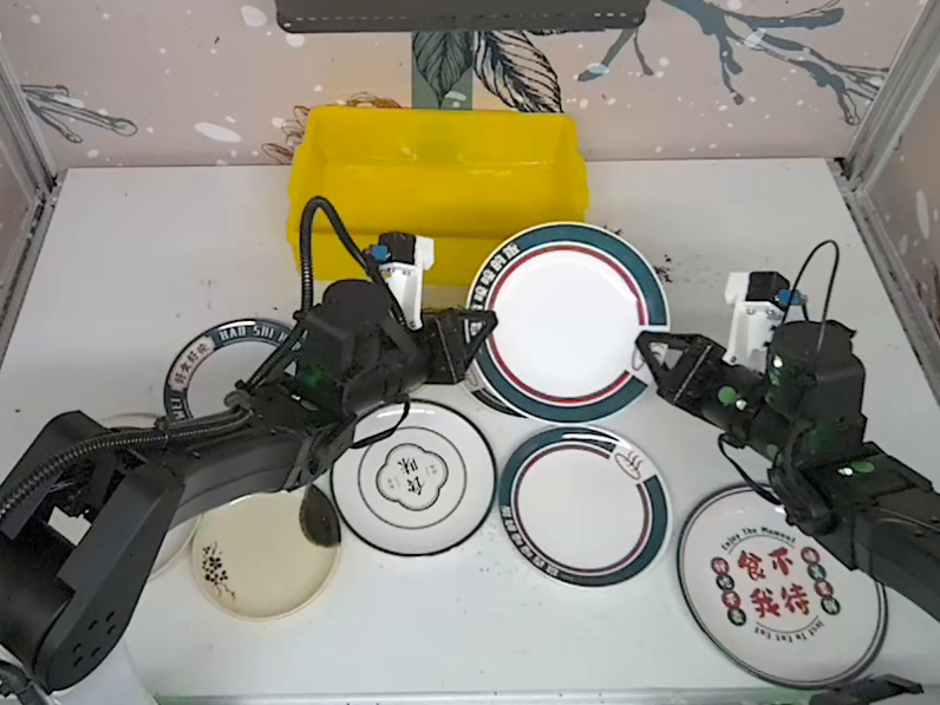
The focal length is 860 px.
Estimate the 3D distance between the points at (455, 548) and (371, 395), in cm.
22.6
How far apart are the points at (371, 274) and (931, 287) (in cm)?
79.3
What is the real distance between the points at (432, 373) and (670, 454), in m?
0.323
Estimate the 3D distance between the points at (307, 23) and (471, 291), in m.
0.350
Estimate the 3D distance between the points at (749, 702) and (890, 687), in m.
0.173
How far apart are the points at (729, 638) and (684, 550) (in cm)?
8.6
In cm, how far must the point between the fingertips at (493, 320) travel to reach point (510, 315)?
1.9
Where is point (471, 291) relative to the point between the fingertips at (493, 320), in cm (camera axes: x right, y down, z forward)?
-2.2, -3.0, -0.7
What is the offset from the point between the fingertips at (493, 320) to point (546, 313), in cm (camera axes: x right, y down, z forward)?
5.4, -0.7, 0.3
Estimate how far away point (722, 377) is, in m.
0.750
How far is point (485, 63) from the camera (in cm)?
117.4
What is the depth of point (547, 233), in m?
0.862
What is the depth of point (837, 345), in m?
0.657
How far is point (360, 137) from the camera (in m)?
1.222
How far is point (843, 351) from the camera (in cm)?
65.0
